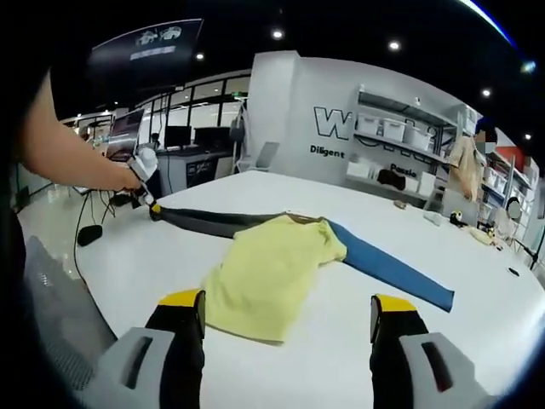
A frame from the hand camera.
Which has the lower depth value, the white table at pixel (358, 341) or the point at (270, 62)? the white table at pixel (358, 341)
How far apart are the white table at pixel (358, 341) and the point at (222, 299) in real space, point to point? 21.2 centimetres
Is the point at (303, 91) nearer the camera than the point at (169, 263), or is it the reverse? the point at (169, 263)
